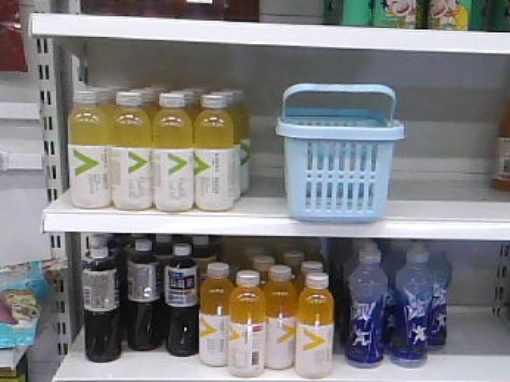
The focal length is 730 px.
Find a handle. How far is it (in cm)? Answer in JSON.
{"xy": [294, 89], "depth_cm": 109.0}
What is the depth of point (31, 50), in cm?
137.7
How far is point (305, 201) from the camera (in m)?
1.136
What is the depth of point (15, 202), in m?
1.469
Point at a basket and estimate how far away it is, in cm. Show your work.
Location: (336, 148)
Endpoints: (285, 152), (392, 152)
Span in pixels = 392 - 285 = 107 px
Actual span ≈ 16.5 cm
Depth = focal length * actual span / span in pixels = 730 * 16.5 / 107 = 112.6 cm
